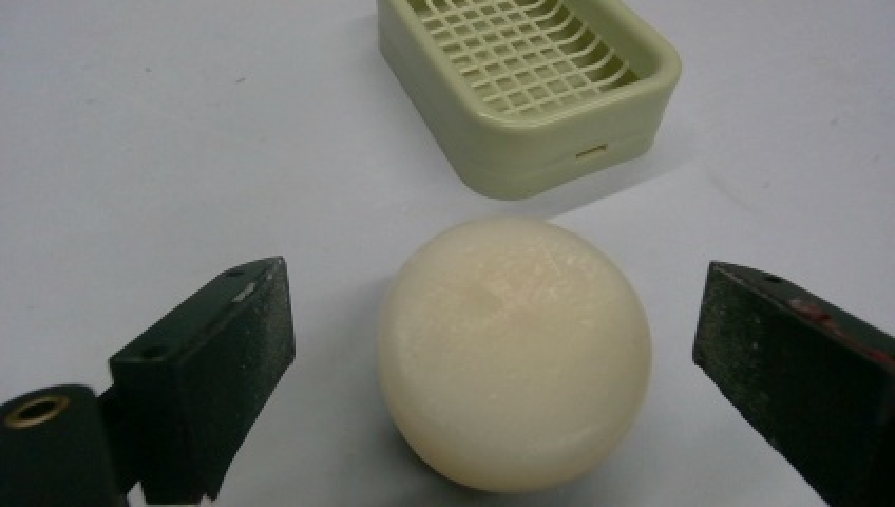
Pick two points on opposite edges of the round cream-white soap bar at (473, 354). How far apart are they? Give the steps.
Actual span ≈ 6.3 cm
Edges: (378, 354), (649, 354)
Apparent span = 649 - 378 = 271 px
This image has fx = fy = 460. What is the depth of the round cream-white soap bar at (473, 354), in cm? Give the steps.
Depth = focal length · actual span / apparent span = 460 · 6.3 / 271 = 10.7 cm
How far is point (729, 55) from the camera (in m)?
0.218
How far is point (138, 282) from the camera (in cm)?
15.0
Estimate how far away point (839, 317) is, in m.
0.069
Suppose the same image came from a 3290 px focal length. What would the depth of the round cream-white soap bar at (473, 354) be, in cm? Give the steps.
Depth = focal length · actual span / apparent span = 3290 · 6.3 / 271 = 76.5 cm
